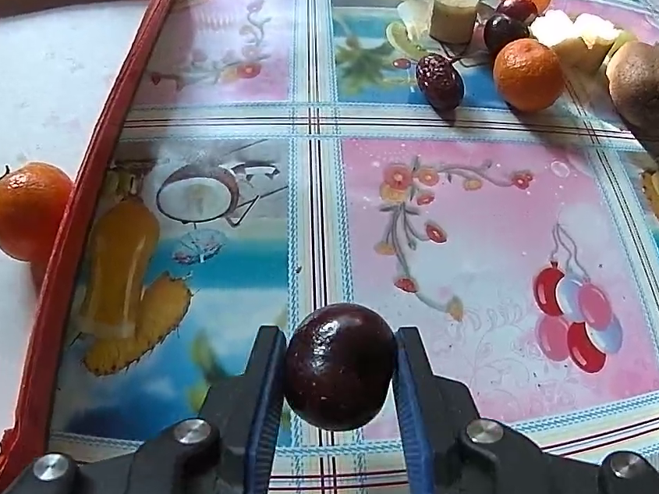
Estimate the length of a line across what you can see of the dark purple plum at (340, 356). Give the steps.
Real size: about 3.1 cm
Edge pixels: (320, 428), (356, 304)
Size in pixels = sqrt((356 - 320)^2 + (428 - 304)^2) = 129 px
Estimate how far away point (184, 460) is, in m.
0.07
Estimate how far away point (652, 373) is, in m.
0.15
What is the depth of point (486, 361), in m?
0.16
